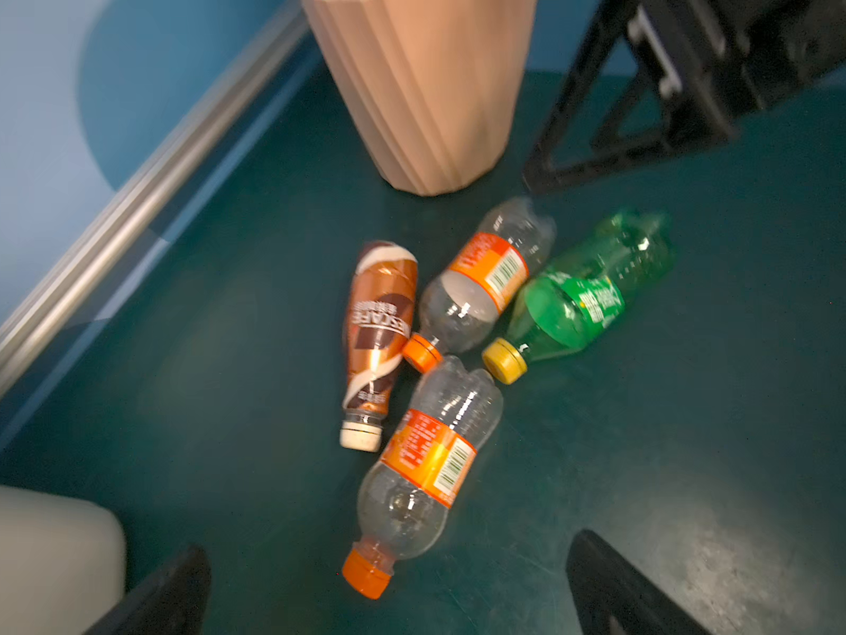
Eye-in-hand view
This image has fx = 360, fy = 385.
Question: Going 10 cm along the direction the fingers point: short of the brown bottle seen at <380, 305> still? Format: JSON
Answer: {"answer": true}

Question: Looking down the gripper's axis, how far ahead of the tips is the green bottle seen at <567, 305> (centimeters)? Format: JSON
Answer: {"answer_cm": 17.5}

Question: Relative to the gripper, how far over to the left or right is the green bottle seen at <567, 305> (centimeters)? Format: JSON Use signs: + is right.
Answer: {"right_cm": 13.4}

